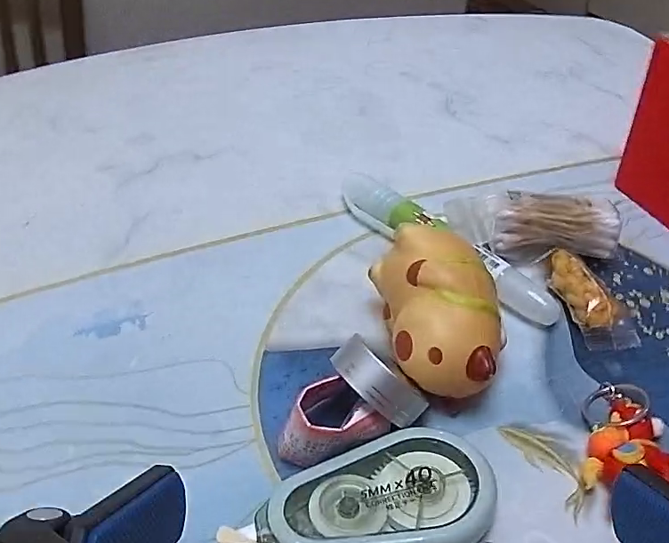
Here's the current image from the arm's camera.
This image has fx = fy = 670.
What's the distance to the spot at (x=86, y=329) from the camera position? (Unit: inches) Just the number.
11.9
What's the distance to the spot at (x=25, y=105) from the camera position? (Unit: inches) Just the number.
19.1
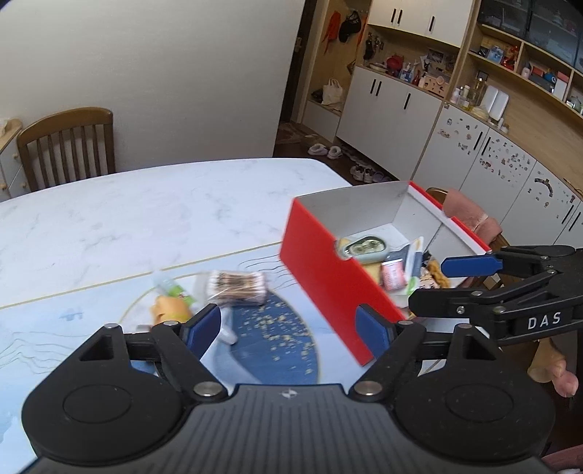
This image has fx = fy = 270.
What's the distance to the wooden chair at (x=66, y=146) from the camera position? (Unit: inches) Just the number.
31.8
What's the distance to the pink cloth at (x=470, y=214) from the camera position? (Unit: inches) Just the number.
25.8
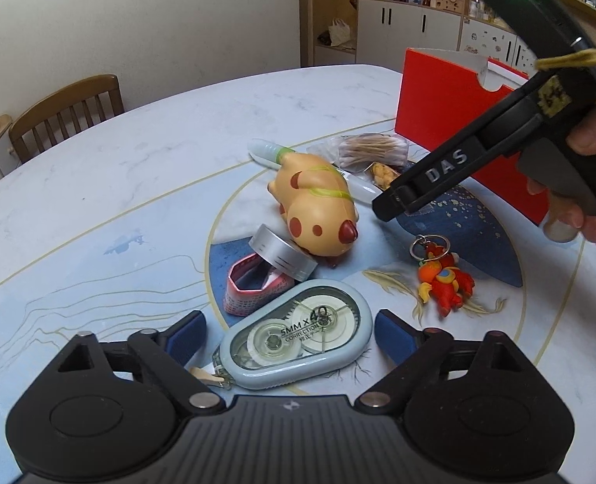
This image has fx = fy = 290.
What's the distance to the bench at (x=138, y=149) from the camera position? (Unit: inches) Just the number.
12.2
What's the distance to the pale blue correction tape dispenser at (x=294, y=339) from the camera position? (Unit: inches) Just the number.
5.5
